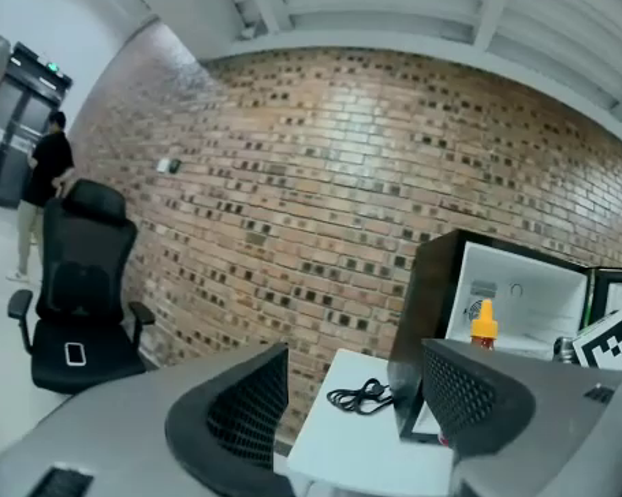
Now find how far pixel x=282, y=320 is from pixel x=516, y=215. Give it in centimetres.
122.3
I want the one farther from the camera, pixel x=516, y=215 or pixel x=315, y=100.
pixel x=315, y=100
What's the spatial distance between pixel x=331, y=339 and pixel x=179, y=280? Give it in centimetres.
93.6
